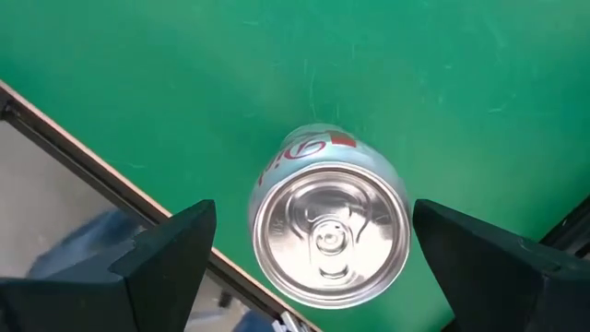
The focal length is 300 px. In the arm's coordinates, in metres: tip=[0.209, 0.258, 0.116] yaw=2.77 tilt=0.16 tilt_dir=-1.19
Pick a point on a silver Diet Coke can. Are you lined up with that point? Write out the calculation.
Silver Diet Coke can: pixel (330, 233)
Where the gripper would land: (323, 216)
Offset right in the image ≈ 0.003 m
Offset up in the image ≈ -0.005 m
Image right, in the arm's axes = (cos(yaw), sin(yaw)) = (cos(2.77), sin(2.77)) = (-0.932, 0.363)
Image up, in the arm's axes = (-sin(yaw), cos(yaw)) = (-0.363, -0.932)
Move = offset right · image right + offset up · image up = 0.003 · (-0.932, 0.363) + (-0.005) · (-0.363, -0.932) = (-0.001, 0.006) m
New position = tip + move = (0.209, 0.258) + (-0.001, 0.006) = (0.208, 0.264) m
Length of the move = √((-0.001)² + 0.006²) = 0.006 m
Lined up (within 0.02 m)? 0.006 < 0.02, so yes
